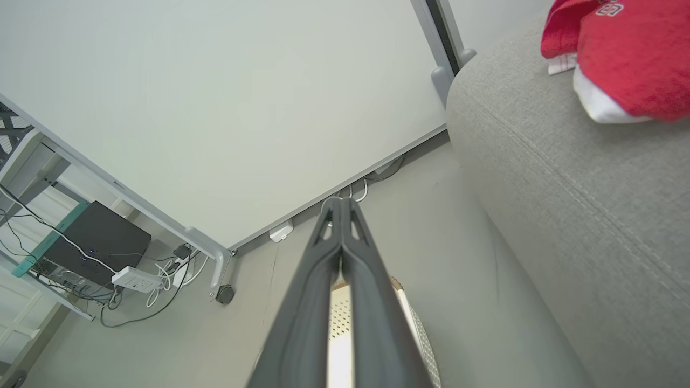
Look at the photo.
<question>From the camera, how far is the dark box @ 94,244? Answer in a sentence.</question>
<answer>The dark box @ 94,244 appears at a camera distance of 154.8 centimetres.</answer>
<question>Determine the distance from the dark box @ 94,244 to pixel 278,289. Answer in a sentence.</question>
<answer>Measured point to point, the dark box @ 94,244 and pixel 278,289 are 149.9 centimetres apart.</answer>
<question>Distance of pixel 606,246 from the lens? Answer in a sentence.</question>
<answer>Seen from the camera, pixel 606,246 lies at a depth of 17.2 centimetres.</answer>
